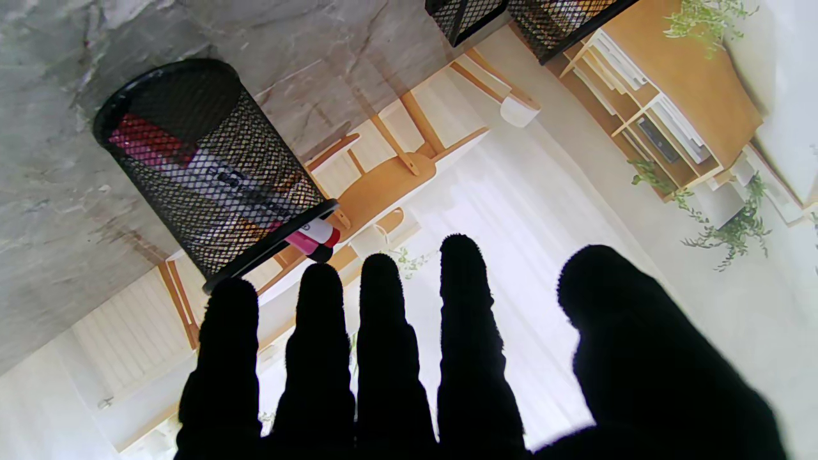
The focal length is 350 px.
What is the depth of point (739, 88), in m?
0.533
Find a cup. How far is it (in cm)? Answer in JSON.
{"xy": [211, 165], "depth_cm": 17.9}
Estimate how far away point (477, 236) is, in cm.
46.0
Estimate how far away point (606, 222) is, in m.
0.465
